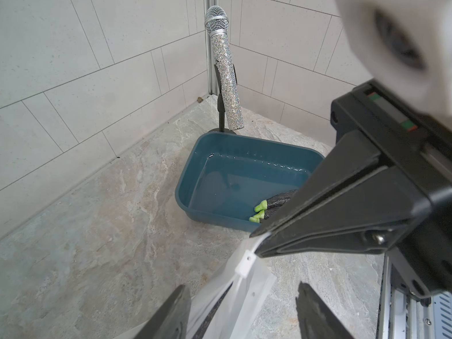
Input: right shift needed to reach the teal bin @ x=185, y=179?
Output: no
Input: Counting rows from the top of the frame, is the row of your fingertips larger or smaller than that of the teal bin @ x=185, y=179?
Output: The row number is larger for the fingertips.
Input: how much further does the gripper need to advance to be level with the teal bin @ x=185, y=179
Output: To be level with the teal bin @ x=185, y=179, the gripper must still advance 13.3 in.
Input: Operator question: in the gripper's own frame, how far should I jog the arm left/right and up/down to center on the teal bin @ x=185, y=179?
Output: To center the teal bin @ x=185, y=179 on the tool axis, the gripper moves 5.4 in to the left and 4.4 in down.
